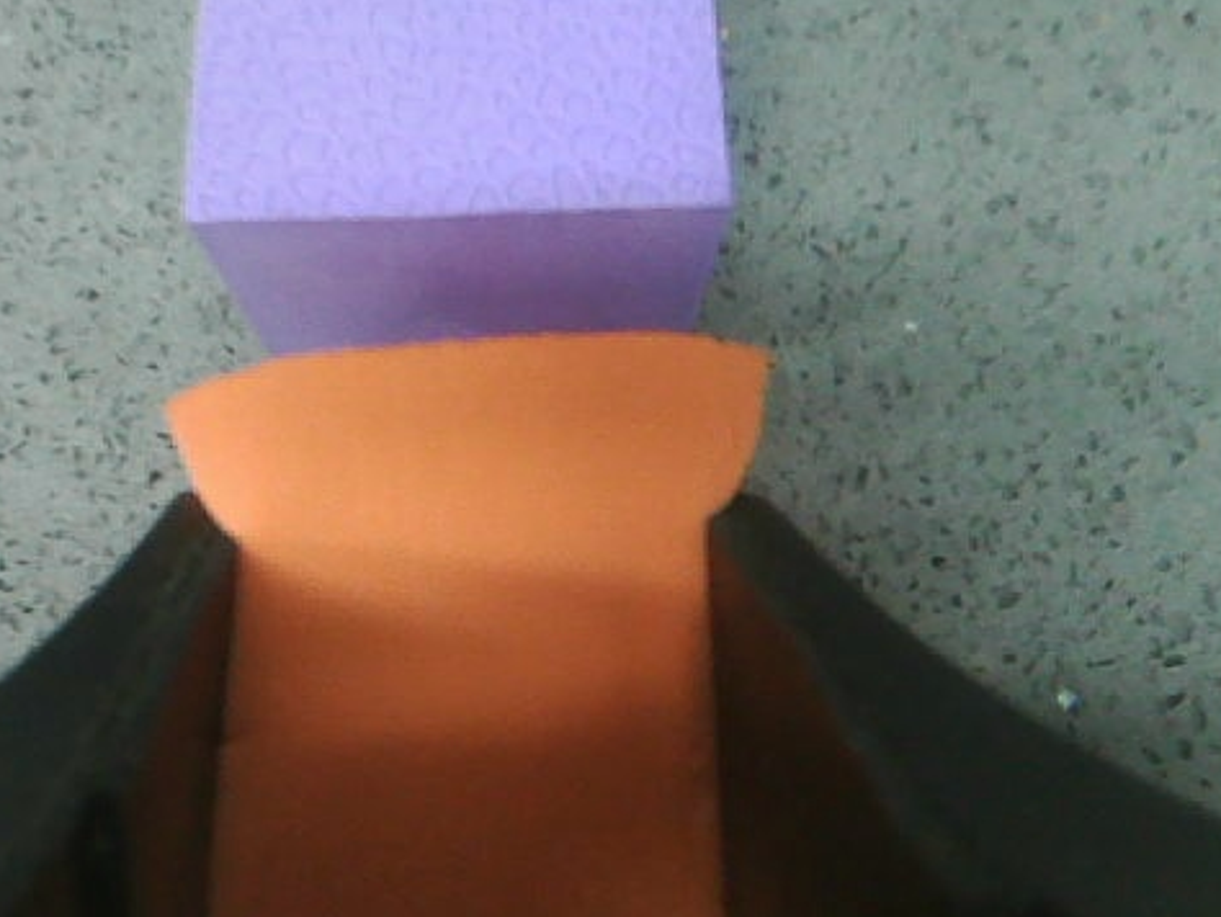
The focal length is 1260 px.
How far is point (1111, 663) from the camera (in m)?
0.171
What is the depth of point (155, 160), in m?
0.210
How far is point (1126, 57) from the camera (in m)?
0.206
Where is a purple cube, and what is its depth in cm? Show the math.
Position in the image: (457, 94)
Endpoints: (194, 75), (714, 47)
Apparent size = √((714 − 194)² + (75 − 47)²) = 521 px
Actual size ≈ 5.9 cm
Distance = focal length × actual size / apparent size = 1260 × 5.9 / 521 = 14.3 cm
